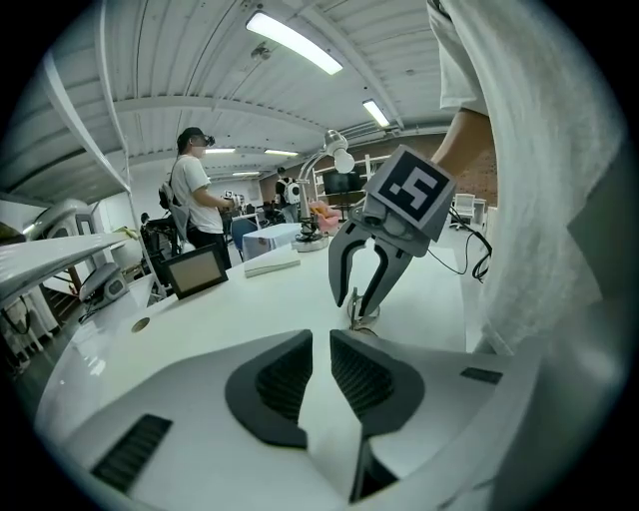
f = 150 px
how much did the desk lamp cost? can't tell from the photo
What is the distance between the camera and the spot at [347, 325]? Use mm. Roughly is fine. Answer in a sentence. That's 206 millimeters.
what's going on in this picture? a fisheye view over a white table in a workshop-like room shows two grippers near a small shiny object, with people standing around in the background.
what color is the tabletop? it's white.
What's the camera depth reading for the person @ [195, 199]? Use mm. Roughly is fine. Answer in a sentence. It's 836 millimeters away.
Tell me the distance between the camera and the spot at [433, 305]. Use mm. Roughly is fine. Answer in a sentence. I'd estimate 205 millimeters.
